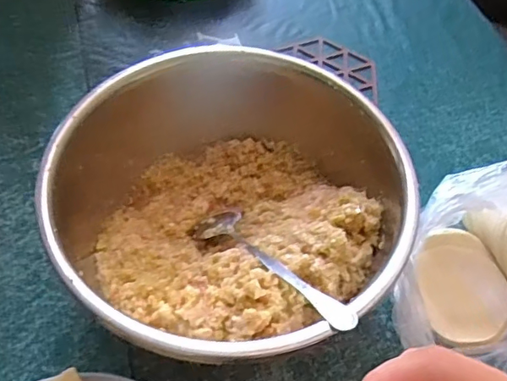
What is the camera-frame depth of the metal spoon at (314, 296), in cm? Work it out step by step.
Opposite edges: (201, 221), (358, 322)
Real size across the line of sight ≈ 13.1 cm
Size in the image = √((358 - 201)² + (322 - 221)²) = 187 px
Focal length ≈ 520 px
Distance from the camera = focal length × real size / size in the image = 520 × 13.1 / 187 = 36.4 cm
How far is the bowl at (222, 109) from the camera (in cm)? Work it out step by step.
Opposite edges: (36, 203), (420, 203)
Real size across the line of sight ≈ 29.7 cm
Size in the image = 420 - 36 = 384 px
Distance from the camera = focal length × real size / size in the image = 520 × 29.7 / 384 = 40.2 cm
